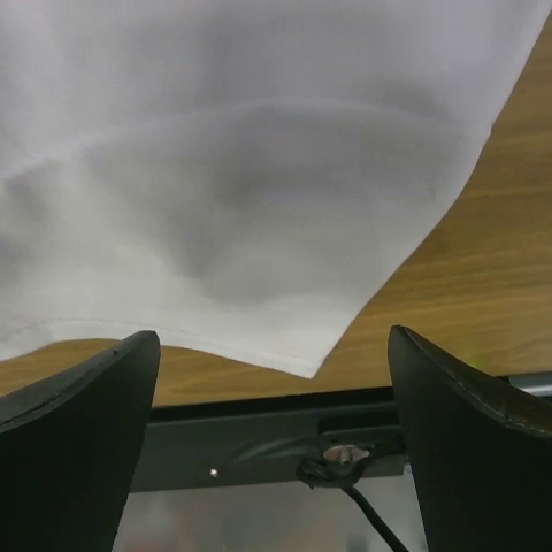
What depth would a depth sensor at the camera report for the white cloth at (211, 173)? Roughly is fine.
0.13 metres
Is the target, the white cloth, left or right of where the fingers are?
left
